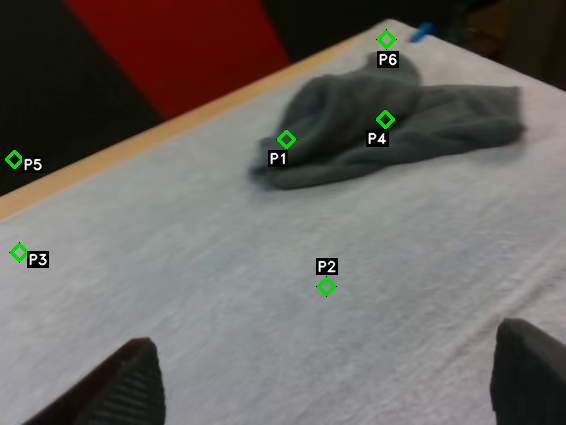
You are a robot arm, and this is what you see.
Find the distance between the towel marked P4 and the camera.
582 millimetres
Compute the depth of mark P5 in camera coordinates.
853 millimetres
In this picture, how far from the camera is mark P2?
471 millimetres
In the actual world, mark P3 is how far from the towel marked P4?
395 millimetres
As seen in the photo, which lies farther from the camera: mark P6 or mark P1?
mark P6
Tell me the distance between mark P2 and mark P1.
172 millimetres
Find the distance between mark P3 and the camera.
529 millimetres
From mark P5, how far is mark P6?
596 millimetres
